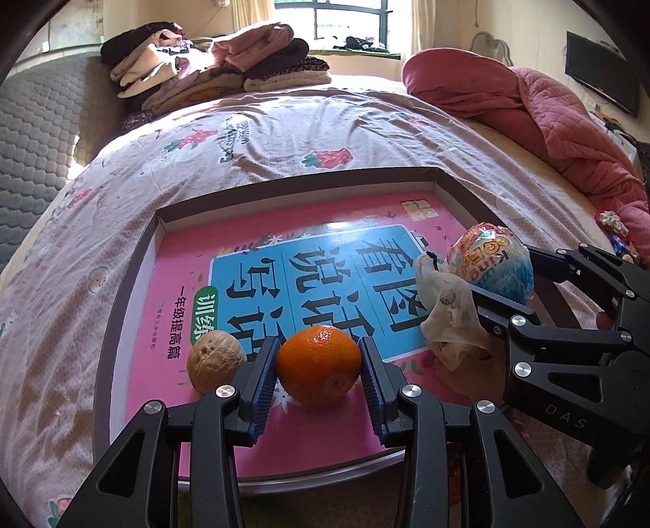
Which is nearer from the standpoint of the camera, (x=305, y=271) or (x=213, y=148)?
(x=305, y=271)

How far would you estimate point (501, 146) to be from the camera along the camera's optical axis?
40.5cm

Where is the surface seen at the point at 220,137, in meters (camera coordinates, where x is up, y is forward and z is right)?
(0.250, 0.367, -0.178)

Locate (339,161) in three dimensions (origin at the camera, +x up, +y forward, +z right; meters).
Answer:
(0.151, 0.300, 0.023)

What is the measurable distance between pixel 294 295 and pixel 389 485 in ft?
0.417

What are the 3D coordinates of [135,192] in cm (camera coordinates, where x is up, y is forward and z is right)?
(12.6, 27.6, -27.0)

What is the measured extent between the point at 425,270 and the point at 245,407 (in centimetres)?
11.1

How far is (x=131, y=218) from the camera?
0.742 feet

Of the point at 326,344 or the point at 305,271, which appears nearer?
the point at 326,344

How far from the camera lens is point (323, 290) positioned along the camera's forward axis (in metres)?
0.165

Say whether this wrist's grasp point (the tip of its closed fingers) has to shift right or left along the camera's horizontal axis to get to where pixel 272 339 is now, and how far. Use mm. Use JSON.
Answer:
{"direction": "left", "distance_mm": 22}

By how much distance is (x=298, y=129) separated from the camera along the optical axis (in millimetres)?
377

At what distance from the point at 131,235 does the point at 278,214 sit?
0.545 ft

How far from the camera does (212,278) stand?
0.177m

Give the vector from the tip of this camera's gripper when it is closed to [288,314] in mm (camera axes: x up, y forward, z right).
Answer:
(13, 23, -20)

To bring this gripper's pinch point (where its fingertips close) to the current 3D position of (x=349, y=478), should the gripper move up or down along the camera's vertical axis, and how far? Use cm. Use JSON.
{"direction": "down", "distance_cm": 3.8}

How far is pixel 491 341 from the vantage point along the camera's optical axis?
0.099 metres

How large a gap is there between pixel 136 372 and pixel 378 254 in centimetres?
19.4

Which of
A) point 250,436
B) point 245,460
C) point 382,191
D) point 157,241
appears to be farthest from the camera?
point 382,191

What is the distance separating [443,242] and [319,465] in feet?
0.613

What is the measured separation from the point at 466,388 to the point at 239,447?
0.408ft

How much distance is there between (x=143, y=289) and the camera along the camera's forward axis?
163 millimetres

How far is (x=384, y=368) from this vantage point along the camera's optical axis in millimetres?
91

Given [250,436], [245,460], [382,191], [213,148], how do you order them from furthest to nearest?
[213,148] > [382,191] > [245,460] > [250,436]

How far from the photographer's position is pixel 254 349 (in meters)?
0.138

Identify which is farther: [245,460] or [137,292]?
[137,292]

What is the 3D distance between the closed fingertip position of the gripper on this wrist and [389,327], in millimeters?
44
